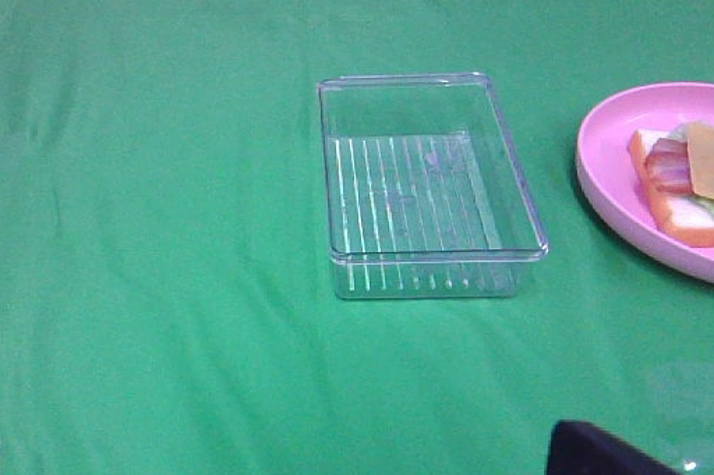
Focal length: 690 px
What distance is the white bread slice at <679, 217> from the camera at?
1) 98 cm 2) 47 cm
2
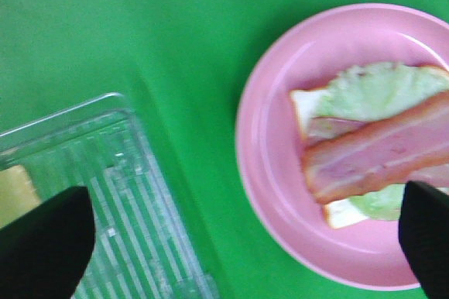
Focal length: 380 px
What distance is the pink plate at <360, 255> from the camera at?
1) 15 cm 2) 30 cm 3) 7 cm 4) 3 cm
2
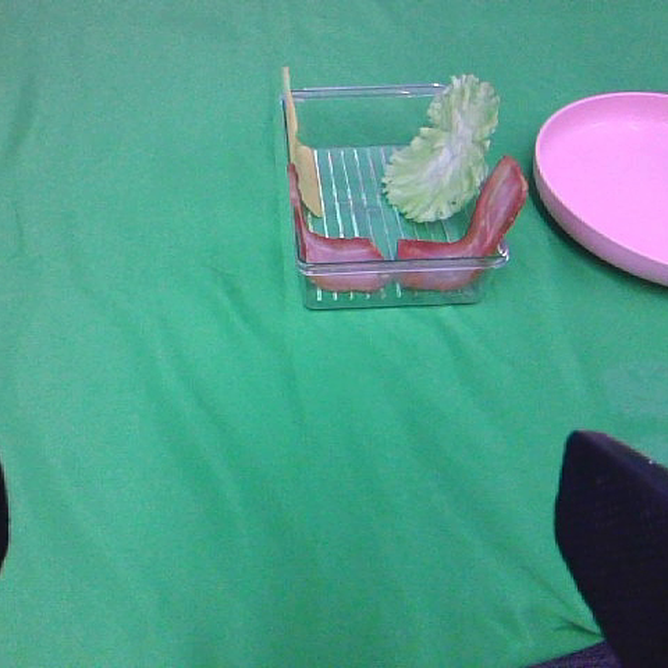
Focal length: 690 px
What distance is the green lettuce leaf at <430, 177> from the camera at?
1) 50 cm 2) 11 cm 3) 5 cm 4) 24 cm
1
